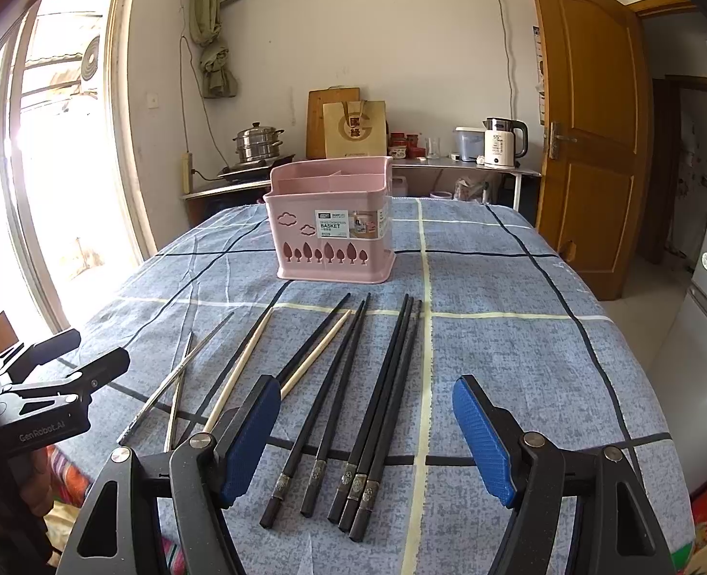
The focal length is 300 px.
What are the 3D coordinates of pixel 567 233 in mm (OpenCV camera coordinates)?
(1091, -297, 1226)

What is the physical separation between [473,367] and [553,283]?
19.1 cm

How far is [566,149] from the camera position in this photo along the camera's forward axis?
101.8cm

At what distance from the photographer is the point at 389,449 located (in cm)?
16.6

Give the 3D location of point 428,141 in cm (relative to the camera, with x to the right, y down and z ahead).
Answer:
(40.7, -80.9, 147.0)

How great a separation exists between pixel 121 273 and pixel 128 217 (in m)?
0.337

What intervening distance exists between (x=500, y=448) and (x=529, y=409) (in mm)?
145

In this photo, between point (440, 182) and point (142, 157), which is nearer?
point (142, 157)

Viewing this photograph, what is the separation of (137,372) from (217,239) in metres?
0.374

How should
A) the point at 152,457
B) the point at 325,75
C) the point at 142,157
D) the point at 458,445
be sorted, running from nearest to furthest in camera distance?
the point at 152,457, the point at 458,445, the point at 142,157, the point at 325,75

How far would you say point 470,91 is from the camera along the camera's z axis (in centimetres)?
133.5

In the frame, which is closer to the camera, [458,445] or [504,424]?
[504,424]

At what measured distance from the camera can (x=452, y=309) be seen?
291 mm

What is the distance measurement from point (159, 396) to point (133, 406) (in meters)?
0.031

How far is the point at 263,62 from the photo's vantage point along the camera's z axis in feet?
4.661

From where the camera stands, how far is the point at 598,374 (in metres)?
0.184

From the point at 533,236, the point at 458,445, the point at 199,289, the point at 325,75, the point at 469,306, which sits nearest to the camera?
the point at 458,445

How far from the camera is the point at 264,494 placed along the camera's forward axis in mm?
142

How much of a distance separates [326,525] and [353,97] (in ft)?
5.928

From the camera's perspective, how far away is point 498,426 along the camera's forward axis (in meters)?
0.075

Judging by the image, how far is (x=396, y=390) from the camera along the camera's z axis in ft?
0.684

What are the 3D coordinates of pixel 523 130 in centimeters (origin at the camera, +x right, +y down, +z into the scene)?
(74.2, -71.2, 102.9)

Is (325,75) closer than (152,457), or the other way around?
(152,457)
